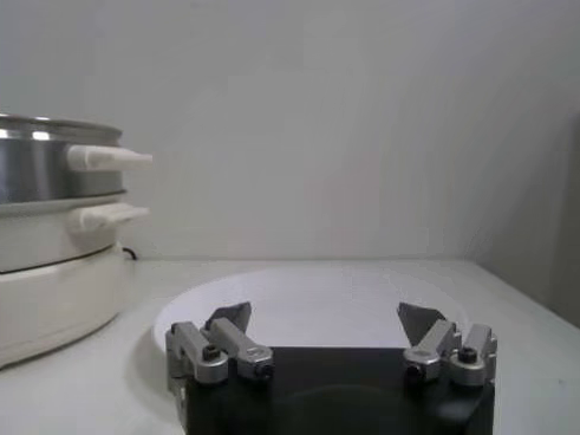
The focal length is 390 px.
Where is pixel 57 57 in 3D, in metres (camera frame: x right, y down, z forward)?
(-0.412, -0.283, 0.711)

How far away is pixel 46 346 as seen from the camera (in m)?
0.37

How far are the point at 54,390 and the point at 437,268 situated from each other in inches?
22.46

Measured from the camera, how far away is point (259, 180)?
2.392 feet

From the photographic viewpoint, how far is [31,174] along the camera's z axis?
0.35 meters

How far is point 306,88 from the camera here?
699 millimetres

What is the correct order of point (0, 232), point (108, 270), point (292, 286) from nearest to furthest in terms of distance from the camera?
point (0, 232), point (108, 270), point (292, 286)

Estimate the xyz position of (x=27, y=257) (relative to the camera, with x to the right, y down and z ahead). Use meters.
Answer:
(-0.229, 0.035, 0.350)

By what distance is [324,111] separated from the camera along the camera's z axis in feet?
2.31

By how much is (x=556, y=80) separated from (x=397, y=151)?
1.028 ft

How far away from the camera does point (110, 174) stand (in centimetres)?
42.9

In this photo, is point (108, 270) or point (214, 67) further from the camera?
point (214, 67)

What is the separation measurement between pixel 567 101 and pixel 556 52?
3.48 inches

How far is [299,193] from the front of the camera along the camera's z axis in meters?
0.73

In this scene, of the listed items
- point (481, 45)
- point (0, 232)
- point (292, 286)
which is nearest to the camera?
point (0, 232)

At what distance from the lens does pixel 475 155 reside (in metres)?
0.71

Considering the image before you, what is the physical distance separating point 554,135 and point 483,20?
0.25 m

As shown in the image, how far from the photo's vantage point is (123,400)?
12.14 inches

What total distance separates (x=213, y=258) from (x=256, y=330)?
0.34 meters

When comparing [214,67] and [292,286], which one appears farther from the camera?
[214,67]

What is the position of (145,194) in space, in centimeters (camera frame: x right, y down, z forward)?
(-26.7, -4.3, 73.9)

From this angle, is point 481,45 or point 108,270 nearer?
point 108,270

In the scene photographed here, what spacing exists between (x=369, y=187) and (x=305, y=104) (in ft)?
0.62
